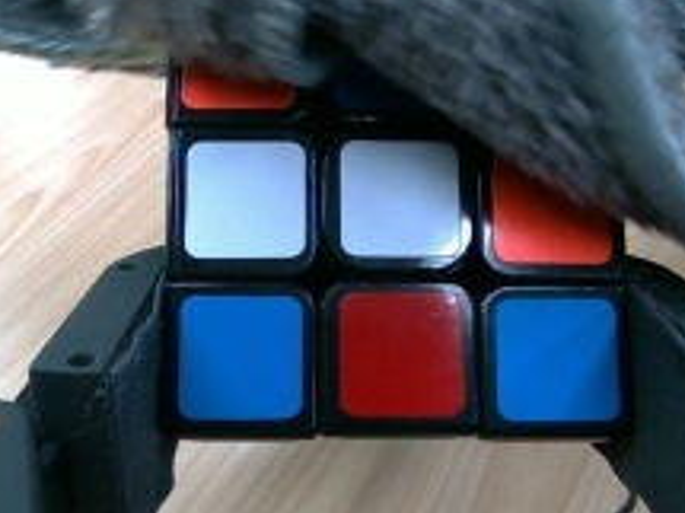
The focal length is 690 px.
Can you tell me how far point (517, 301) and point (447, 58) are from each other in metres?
0.04

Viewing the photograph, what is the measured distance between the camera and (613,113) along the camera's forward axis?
0.10 metres

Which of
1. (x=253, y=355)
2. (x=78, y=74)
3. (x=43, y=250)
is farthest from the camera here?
(x=78, y=74)

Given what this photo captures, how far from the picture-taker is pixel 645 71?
9.4cm

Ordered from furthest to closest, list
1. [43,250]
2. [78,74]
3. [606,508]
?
[78,74], [43,250], [606,508]

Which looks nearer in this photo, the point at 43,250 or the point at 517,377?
the point at 517,377

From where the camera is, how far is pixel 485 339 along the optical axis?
8.8cm

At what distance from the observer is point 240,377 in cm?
8.6

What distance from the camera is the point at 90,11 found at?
0.11 meters

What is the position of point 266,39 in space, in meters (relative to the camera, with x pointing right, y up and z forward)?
(-0.011, 0.032, 0.102)

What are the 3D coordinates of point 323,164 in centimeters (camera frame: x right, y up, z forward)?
(-0.3, 1.2, 9.2)

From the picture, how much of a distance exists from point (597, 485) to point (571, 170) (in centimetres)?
11.3

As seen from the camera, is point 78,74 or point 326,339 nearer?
point 326,339

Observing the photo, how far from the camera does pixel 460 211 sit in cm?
9.2

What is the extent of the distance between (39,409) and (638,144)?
8.2 centimetres

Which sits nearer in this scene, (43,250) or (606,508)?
(606,508)

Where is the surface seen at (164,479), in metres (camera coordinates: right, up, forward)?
(-0.023, -0.029, 0.087)

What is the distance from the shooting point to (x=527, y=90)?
9.8cm

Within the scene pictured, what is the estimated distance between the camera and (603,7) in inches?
3.61

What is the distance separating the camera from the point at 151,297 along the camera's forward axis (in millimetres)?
87

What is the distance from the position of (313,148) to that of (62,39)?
0.05 m

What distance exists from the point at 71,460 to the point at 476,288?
5.3 centimetres

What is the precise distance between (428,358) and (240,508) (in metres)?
0.11
